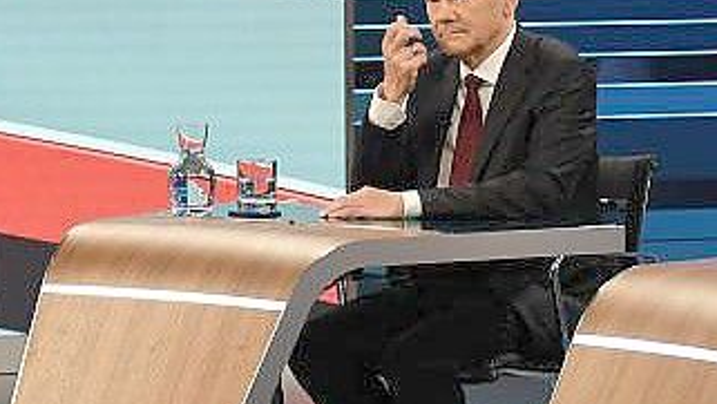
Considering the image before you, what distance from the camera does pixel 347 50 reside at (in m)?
15.6

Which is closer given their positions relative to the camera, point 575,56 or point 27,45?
point 575,56

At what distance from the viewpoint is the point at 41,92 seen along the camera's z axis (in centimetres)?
1557

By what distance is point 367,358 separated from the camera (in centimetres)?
987

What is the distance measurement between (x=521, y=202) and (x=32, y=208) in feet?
19.7

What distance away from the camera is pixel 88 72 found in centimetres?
1559

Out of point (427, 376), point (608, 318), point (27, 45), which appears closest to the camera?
point (608, 318)

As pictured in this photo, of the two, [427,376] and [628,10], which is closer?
[427,376]

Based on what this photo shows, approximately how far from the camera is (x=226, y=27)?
15664mm

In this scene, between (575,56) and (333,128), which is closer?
(575,56)

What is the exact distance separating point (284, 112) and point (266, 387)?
7094 millimetres

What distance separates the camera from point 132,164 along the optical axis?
15.7 metres

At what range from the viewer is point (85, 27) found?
1557 centimetres

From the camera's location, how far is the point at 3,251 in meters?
15.7

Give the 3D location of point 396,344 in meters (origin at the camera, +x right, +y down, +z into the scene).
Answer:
(0.07, 0.26, 9.73)

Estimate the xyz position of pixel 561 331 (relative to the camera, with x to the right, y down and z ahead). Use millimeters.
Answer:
(377, 240, 9903)

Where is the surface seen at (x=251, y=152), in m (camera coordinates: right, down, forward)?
(-0.31, -0.14, 15.64)

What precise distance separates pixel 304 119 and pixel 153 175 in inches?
18.9

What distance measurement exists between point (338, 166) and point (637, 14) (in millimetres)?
1057

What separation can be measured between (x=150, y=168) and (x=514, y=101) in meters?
5.77

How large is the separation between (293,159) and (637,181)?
5.11 meters

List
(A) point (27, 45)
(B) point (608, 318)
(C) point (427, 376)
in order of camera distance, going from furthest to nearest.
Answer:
(A) point (27, 45) > (C) point (427, 376) > (B) point (608, 318)

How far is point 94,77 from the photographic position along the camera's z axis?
15.6 meters
